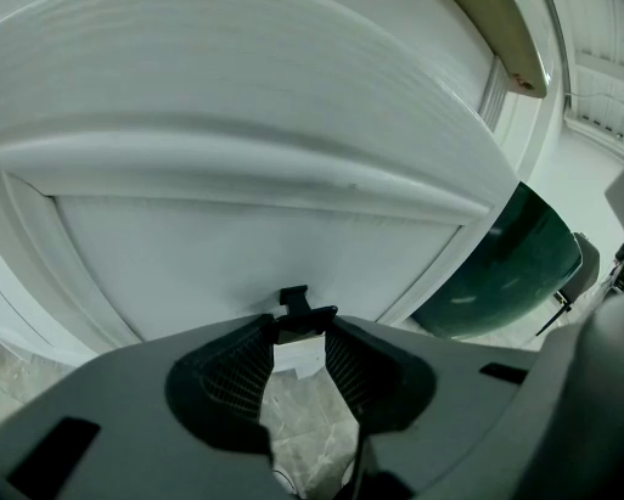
[INFO] additional distance point [447, 303] beyond point [299, 385]: 18.8 cm
[INFO] additional distance point [442, 301] beyond point [287, 394]: 22.5 cm
[INFO] point-to-point distance point [447, 336]–point [287, 394]: 72.6 cm
[INFO] depth reading for point [444, 288]: 64.3 cm
[INFO] camera depth of point [454, 322]: 66.0 cm
